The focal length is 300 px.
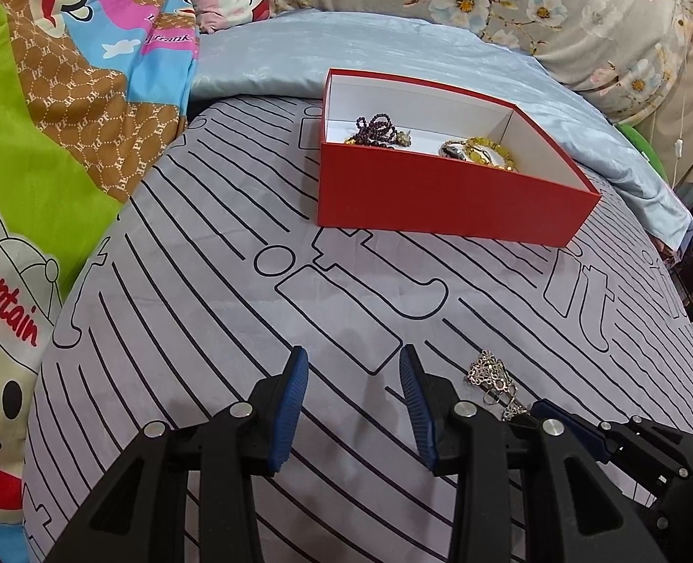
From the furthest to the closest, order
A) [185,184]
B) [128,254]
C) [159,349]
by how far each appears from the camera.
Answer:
1. [185,184]
2. [128,254]
3. [159,349]

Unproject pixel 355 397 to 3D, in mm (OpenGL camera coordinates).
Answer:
(4, -58, -142)

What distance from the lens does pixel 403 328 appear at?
6.56 inches

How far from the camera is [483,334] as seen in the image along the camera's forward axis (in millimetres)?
169

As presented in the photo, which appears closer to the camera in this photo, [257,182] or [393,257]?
[393,257]

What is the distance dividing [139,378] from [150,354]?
0.015m

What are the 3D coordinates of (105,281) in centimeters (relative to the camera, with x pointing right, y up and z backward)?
(-16.4, -0.1, -15.6)

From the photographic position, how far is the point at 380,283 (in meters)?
0.182

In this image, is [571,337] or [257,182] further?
[257,182]

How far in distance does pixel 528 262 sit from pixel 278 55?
1.460ft

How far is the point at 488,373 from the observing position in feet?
0.500

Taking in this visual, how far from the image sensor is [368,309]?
0.171 m

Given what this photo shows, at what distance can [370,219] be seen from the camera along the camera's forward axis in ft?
0.655

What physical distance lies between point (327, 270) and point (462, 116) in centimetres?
26.3

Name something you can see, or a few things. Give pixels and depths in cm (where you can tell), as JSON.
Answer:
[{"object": "bracelet", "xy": [492, 377]}, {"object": "box", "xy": [450, 201], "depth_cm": 18.5}]

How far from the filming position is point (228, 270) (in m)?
0.175

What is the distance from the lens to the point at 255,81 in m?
0.302

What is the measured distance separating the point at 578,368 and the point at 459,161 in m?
0.164
